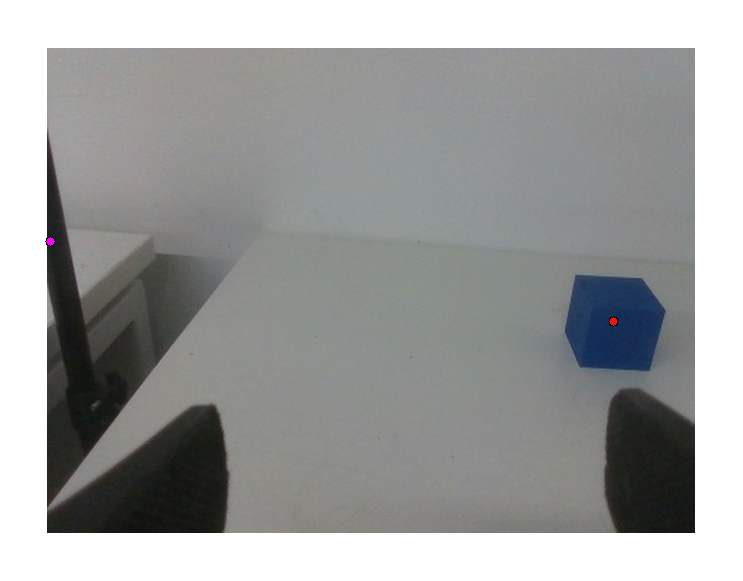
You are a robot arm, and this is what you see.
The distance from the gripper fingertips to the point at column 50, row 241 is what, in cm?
40.9
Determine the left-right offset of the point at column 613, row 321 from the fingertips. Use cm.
right 14.5
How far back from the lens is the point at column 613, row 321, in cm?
44.4
